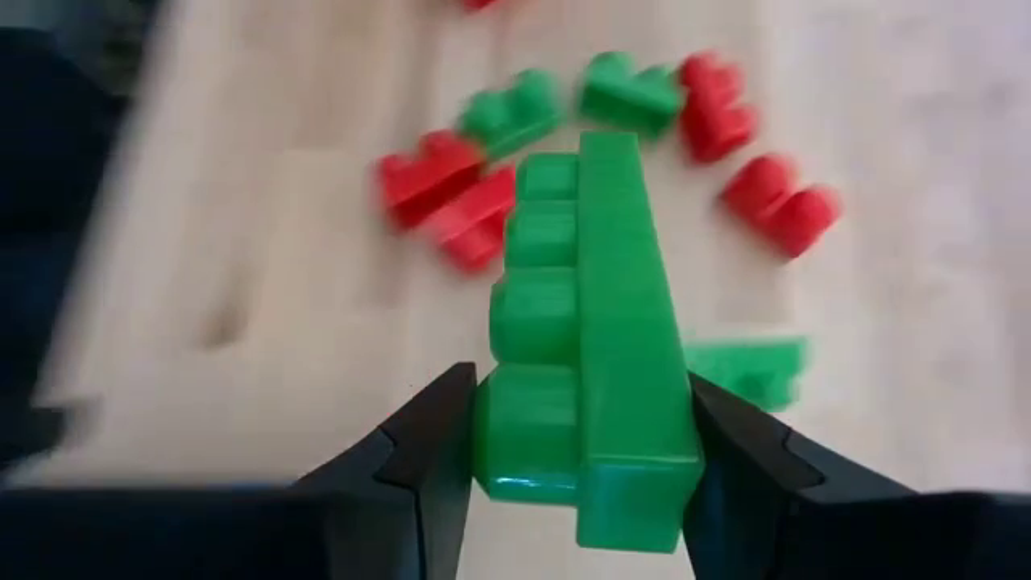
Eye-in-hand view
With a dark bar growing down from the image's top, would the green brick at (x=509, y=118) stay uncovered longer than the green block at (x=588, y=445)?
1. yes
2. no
2
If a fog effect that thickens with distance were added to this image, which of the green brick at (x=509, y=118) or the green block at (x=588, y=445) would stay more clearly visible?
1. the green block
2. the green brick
1
